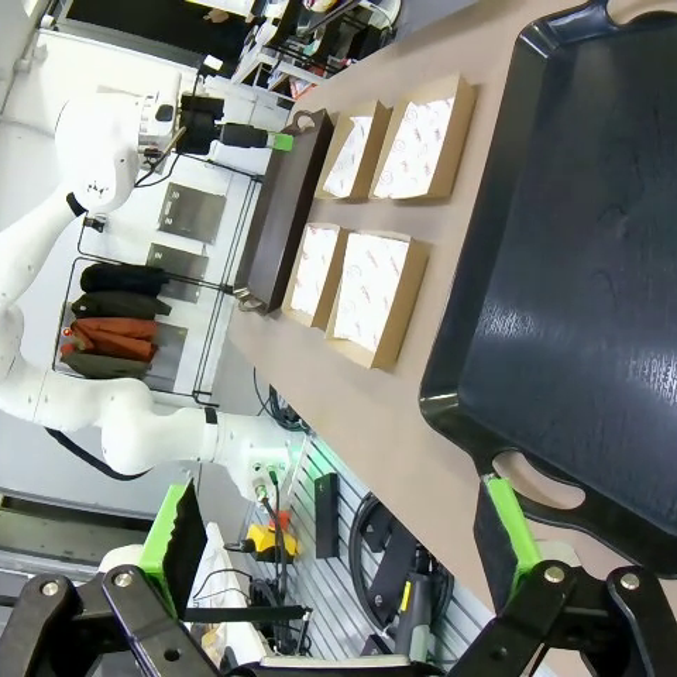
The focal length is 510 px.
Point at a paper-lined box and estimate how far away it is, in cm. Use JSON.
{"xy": [312, 292], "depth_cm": 73.5}
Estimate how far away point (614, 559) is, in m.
0.261
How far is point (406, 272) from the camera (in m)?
0.520
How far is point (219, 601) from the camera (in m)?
1.040
